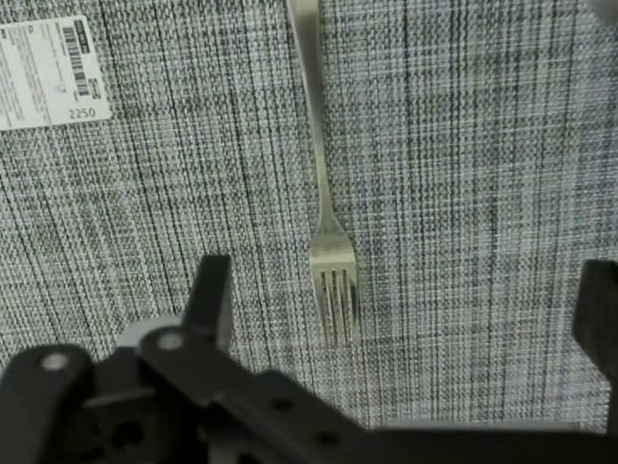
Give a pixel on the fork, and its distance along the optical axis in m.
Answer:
[321,162], 0.281 m

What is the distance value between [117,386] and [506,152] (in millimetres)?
222

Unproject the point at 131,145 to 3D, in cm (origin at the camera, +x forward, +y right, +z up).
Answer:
(28.0, -7.9, 3.8)

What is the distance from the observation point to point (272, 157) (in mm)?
284

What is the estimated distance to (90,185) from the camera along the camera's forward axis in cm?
28.9

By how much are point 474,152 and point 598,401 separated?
0.168 meters

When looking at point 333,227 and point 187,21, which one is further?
point 333,227

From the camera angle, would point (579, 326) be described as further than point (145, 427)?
Yes

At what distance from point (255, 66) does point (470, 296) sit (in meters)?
0.156

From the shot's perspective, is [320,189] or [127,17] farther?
[320,189]

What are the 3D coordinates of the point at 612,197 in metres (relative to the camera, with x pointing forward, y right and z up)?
(0.300, 0.138, 0.016)

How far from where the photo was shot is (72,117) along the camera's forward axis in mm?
272

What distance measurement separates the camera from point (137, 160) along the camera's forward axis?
283 mm

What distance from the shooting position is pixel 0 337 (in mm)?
331

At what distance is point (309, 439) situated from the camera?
0.277 ft

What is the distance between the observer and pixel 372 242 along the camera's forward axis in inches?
12.13

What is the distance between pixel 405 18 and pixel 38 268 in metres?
0.207

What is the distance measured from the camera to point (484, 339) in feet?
1.113
